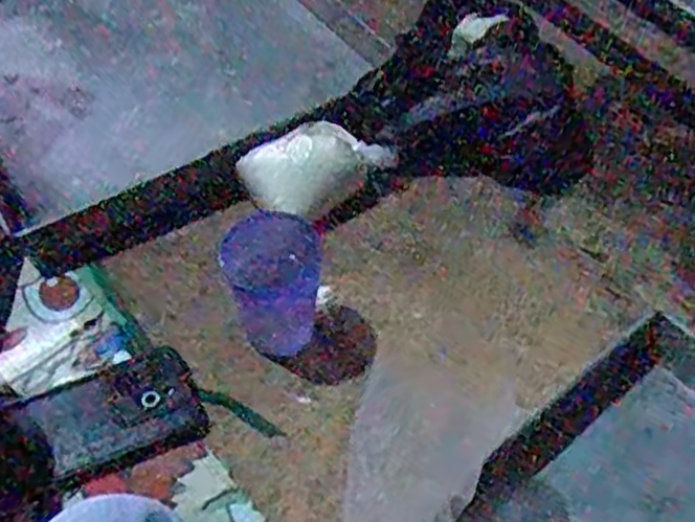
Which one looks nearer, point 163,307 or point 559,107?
point 163,307

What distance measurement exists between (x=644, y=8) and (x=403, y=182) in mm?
275

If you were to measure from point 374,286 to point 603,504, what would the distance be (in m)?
0.25

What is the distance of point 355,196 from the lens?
0.69 m

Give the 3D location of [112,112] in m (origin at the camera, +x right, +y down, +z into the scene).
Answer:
(-0.243, -0.154, 0.782)

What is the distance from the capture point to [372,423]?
566 millimetres

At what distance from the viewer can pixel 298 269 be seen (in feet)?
2.16

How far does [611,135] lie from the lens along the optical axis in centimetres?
70.4

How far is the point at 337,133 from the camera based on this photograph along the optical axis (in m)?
0.71

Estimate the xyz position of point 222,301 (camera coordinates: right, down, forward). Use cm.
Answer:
(-10.6, 3.4, 63.8)

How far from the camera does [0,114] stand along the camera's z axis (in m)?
0.70

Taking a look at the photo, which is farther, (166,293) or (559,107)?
(559,107)

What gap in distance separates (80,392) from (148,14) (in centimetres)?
38.2

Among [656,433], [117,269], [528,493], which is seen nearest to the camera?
[528,493]

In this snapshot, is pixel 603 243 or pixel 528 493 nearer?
pixel 528 493

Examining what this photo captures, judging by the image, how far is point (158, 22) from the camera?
0.76 meters

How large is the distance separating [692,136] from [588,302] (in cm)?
18.7

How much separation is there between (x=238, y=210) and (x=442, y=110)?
220 mm

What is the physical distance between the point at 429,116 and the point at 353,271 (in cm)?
17.8

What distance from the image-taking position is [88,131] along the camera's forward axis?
2.531ft

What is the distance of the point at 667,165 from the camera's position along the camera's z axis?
694mm

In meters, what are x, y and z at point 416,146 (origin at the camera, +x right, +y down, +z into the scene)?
(0.065, -0.108, 0.714)

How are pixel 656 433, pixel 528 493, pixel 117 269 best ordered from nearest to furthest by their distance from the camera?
1. pixel 528 493
2. pixel 656 433
3. pixel 117 269
